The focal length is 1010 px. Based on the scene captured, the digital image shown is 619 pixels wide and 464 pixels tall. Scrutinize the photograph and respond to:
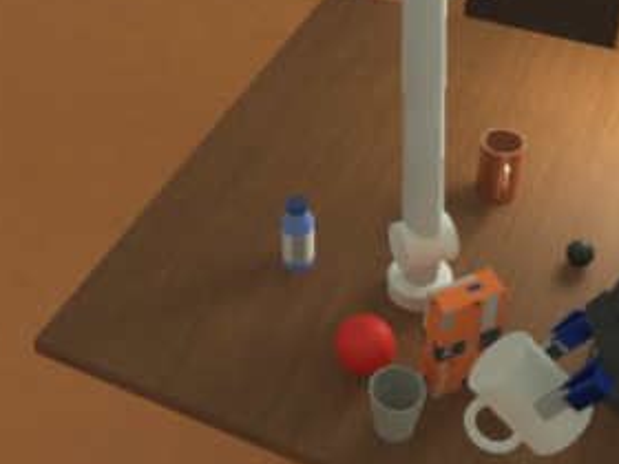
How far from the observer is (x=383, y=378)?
4.235ft

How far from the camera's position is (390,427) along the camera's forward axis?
4.169ft

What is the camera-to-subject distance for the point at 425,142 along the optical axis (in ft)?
4.213

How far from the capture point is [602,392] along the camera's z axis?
908 mm

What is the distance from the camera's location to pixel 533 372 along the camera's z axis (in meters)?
0.955

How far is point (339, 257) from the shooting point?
1524mm

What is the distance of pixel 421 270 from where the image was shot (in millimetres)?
1412

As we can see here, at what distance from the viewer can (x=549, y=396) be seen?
0.947 m
